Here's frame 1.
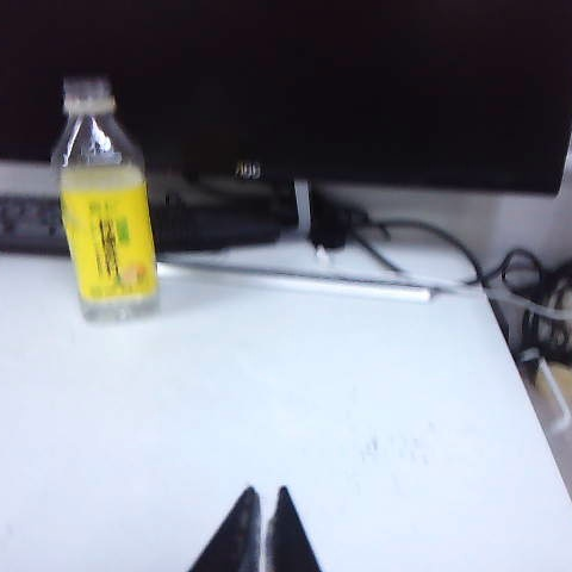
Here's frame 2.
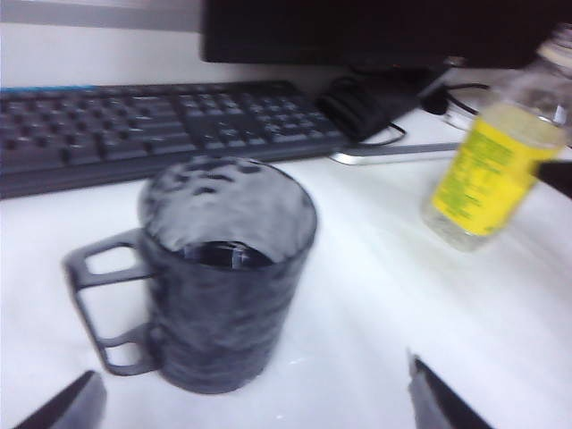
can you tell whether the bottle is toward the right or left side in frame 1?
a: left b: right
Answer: a
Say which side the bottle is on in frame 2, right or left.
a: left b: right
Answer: b
